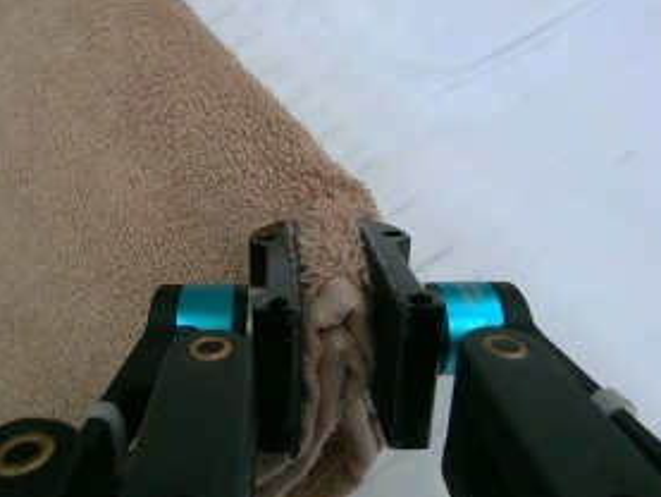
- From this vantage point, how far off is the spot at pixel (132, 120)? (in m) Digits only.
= 0.160
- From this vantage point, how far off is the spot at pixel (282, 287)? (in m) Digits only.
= 0.085
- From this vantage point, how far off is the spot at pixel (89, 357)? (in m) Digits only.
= 0.127
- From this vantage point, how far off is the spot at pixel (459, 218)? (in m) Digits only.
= 0.168
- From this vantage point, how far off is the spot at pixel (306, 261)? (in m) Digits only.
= 0.106
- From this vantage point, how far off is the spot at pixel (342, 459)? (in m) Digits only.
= 0.098
